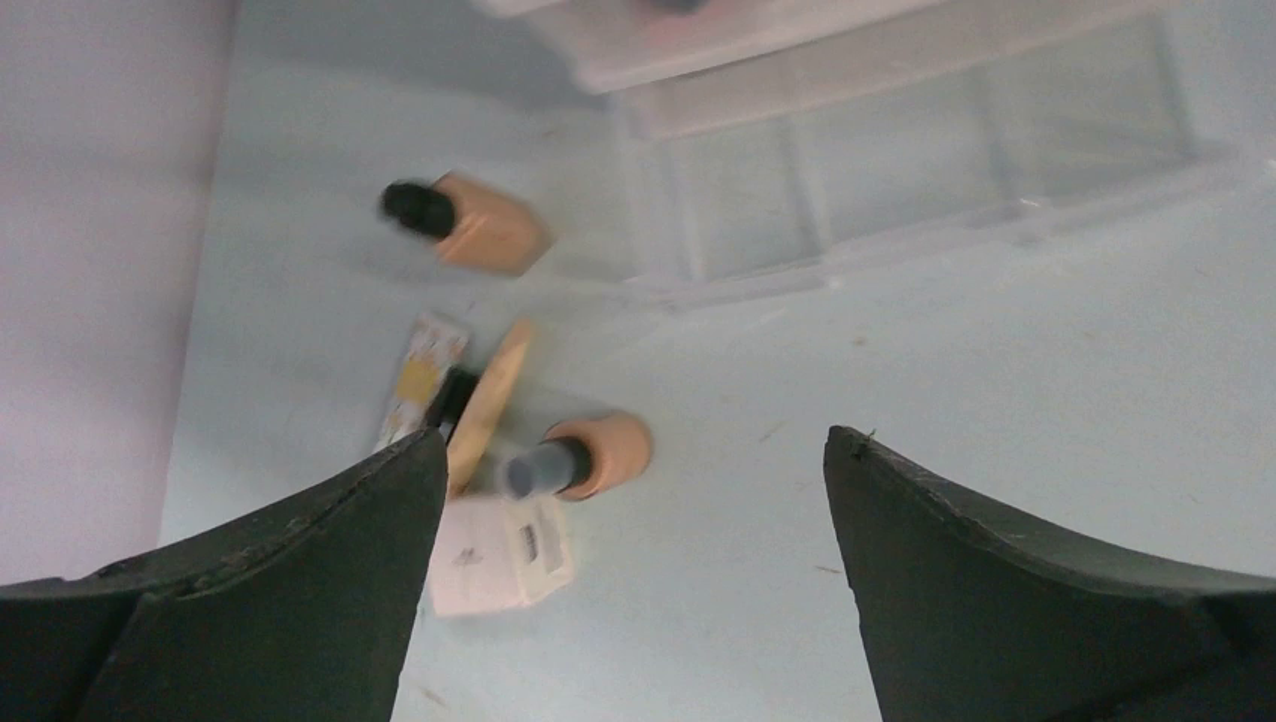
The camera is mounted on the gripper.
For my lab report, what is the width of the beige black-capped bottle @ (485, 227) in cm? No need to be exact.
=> Maybe 4 cm.
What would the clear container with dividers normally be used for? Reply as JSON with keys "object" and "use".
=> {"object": "clear container with dividers", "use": "storing and sorting small items"}
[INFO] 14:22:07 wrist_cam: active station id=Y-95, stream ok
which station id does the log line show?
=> Y-95
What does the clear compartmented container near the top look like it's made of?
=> It looks like clear plastic.
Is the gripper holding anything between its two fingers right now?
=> No, nothing gripped.
